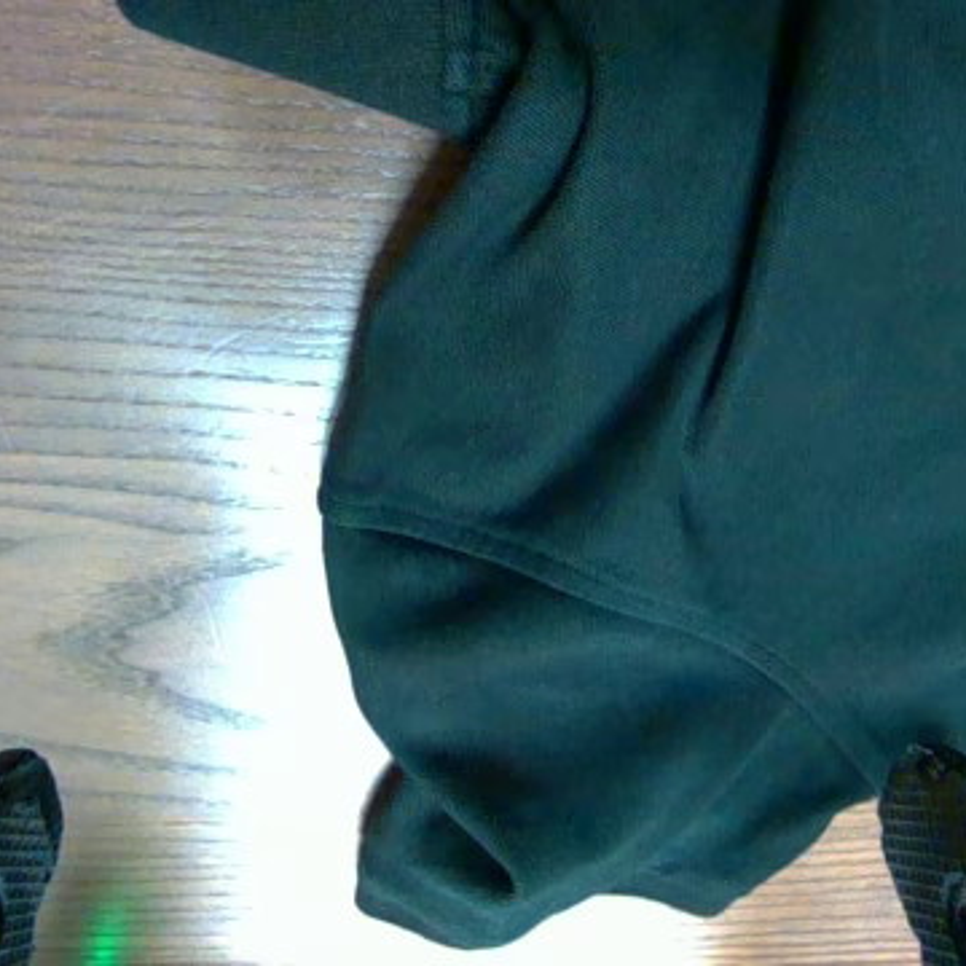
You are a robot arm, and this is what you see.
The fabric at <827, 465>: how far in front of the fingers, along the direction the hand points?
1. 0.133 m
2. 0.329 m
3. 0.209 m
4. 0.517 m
1

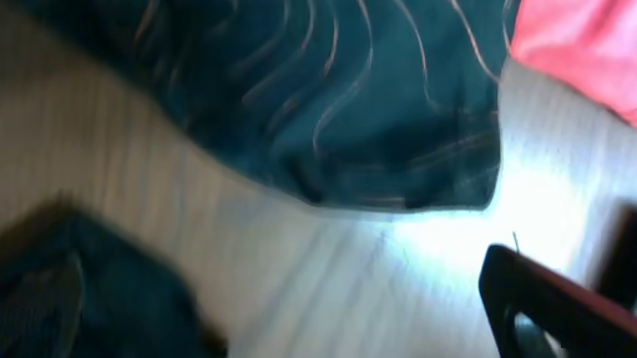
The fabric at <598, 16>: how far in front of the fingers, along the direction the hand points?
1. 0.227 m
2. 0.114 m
2

